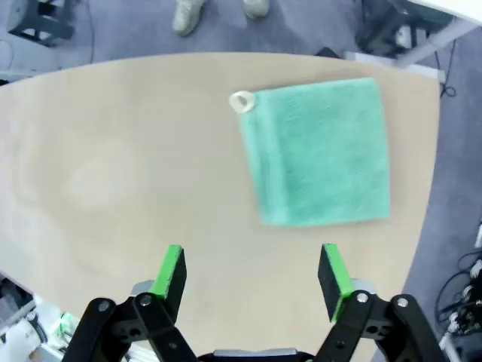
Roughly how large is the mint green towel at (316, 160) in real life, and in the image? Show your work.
True size ≈ 18.2 cm
Edge pixels: (308, 84), (324, 224)
Size in pixels = √((324 − 308)² + (224 − 84)²) = 141 px
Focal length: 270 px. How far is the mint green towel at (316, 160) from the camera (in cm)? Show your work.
Depth = focal length × true size ÷ size in pixels = 270 × 18.2 ÷ 141 = 34.9 cm
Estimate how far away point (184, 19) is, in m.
1.14
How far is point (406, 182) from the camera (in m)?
0.34
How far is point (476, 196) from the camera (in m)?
1.06
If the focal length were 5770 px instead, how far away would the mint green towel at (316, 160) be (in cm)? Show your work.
Depth = focal length × true size ÷ size in pixels = 5770 × 18.2 ÷ 141 = 744.8 cm
